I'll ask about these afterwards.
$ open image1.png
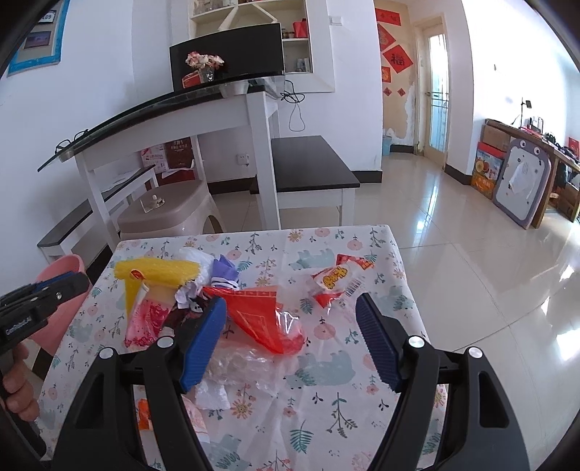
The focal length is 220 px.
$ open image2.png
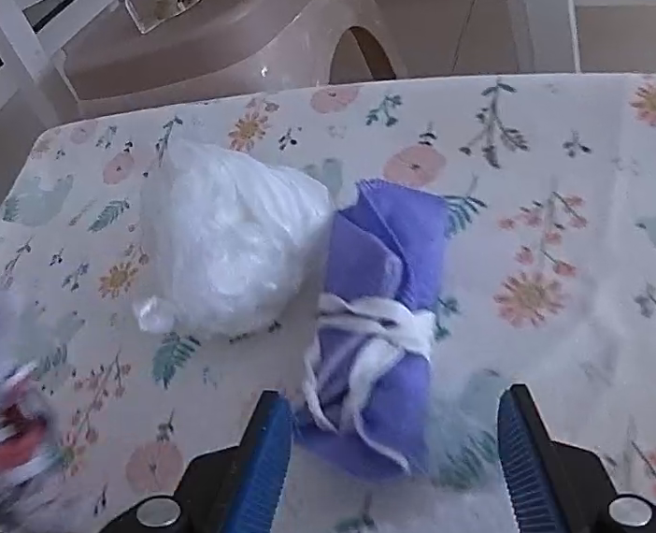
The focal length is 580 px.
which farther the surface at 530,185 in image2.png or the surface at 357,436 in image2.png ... surface at 530,185 in image2.png
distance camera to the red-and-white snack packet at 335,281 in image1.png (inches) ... 8.8
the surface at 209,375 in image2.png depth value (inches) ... 7.5
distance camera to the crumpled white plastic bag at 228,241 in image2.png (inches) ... 6.6
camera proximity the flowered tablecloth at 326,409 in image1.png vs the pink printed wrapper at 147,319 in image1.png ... flowered tablecloth
